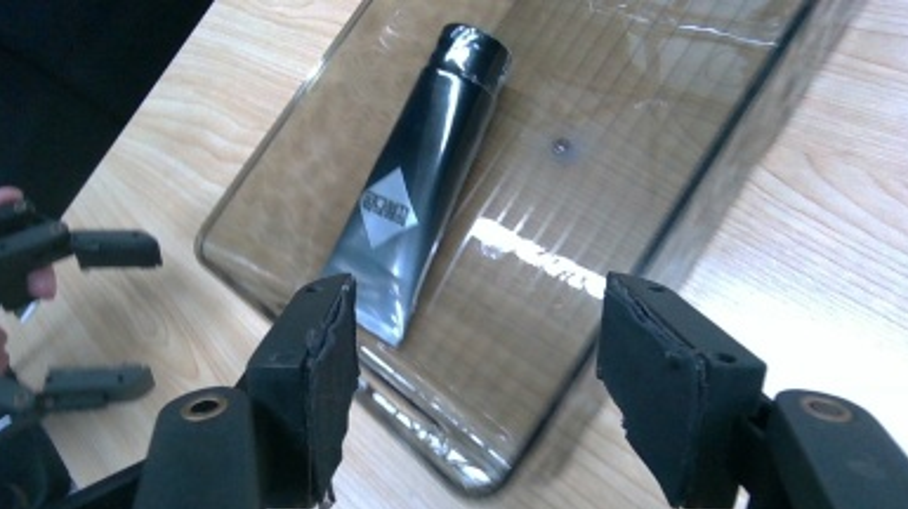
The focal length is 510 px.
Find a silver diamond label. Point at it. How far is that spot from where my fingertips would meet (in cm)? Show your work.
Where the fingertips would meet: at (476, 312), depth ≈ 11.2 cm
Silver diamond label: at (385, 210), depth ≈ 23.6 cm
Forward = object depth - fingertip depth = 23.6 - 11.2 = 12.4 cm
Right of the fingertips ≈ -3.2 cm
Down from the fingertips ≈ -3.9 cm
Straight-line distance = sqrt(forward^2 + right^2 + down^2) = sqrt(12.4^2 + (-3.2)^2 + (-3.9)^2) = 13.4 cm
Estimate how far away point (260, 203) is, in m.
0.219
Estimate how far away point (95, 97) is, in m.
1.011
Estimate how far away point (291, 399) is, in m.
0.070
